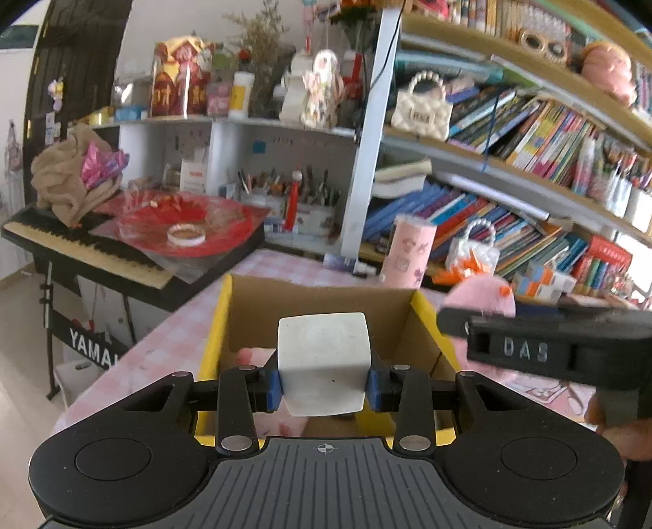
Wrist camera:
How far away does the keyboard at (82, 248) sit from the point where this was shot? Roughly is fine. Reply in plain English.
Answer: Relative to the camera, the keyboard at (82, 248) sits at a depth of 21 in.
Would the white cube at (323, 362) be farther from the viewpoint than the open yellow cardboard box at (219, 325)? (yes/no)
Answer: No.
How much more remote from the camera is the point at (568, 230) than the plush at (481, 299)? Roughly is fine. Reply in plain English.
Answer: The difference in camera distance, the point at (568, 230) minus the plush at (481, 299), is 20 in.
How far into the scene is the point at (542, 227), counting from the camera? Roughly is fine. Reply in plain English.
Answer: Looking through the camera, the point at (542, 227) is about 25 in away.
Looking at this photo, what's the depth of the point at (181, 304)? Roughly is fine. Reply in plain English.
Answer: Looking through the camera, the point at (181, 304) is about 19 in away.
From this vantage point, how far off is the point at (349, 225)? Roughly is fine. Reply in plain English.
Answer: The point at (349, 225) appears at a camera distance of 26 in.
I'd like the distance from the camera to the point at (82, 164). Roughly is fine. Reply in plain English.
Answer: From where the picture was taken, the point at (82, 164) is about 27 in away.
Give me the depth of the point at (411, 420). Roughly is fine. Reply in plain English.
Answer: As far as I can tell, the point at (411, 420) is 3 in from the camera.
